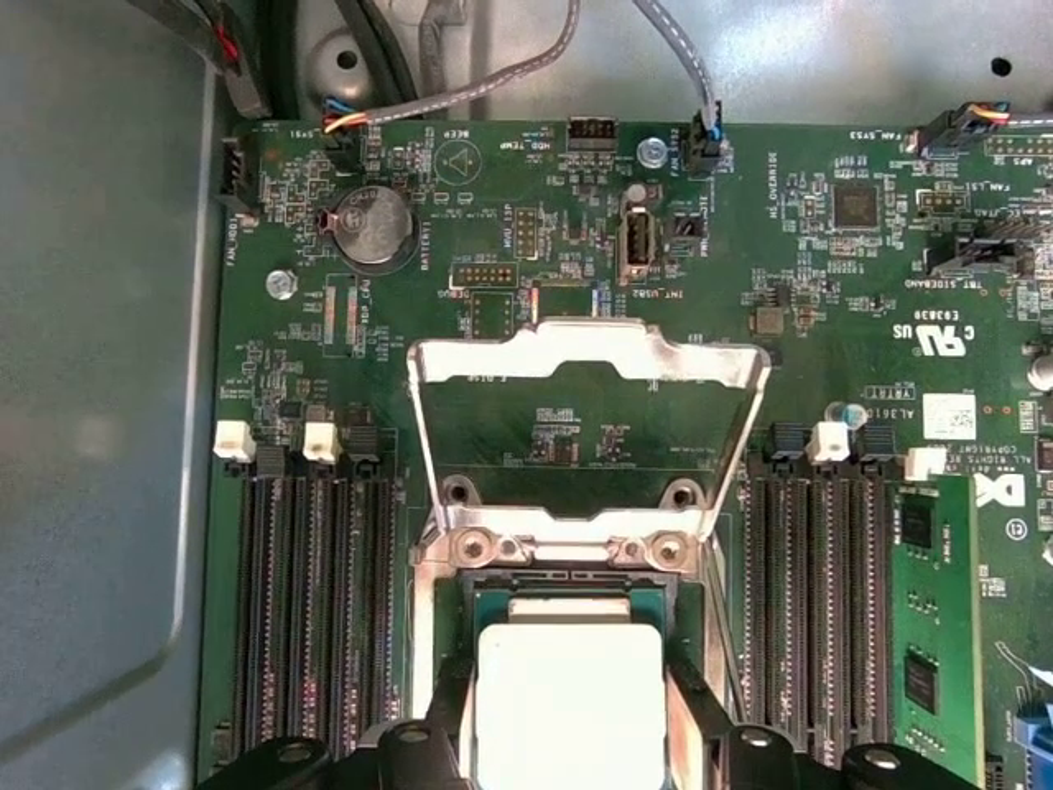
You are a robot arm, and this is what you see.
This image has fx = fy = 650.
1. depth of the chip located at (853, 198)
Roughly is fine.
The depth is 16 centimeters.
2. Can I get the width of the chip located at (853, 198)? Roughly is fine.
1 centimeter
